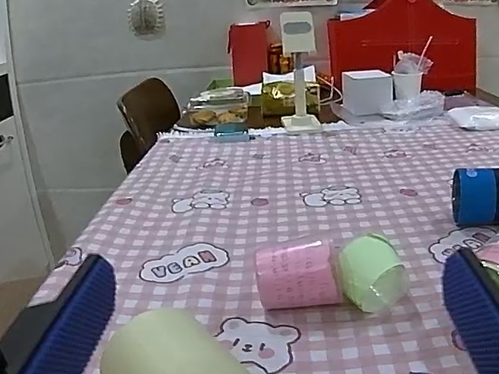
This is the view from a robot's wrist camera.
1. Is the green cup at (372, 273) narrow enough for the fingers, given they open to 0.04m? Answer yes or no.
No
2. For the green cup at (372, 273) to end up horizontally centred in the image, which way sideways does it need to move?
Left
3. Pick the green cup at (372, 273) as your reference: is the pink cup at (295, 275) to the left or to the right in the frame?
Left
